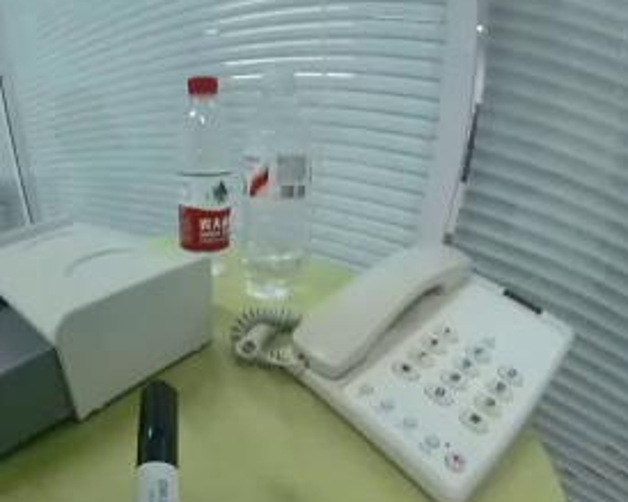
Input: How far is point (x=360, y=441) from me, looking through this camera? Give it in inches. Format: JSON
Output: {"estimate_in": 9.2}
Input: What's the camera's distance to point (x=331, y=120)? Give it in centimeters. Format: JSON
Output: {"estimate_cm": 52.3}
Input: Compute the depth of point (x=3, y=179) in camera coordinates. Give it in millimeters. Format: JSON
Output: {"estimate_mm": 936}
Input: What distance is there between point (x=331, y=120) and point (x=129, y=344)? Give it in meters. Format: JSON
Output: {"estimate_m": 0.421}
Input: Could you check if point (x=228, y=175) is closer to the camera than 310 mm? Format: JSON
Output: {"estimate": false}
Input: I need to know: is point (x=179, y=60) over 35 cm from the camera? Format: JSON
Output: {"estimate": true}
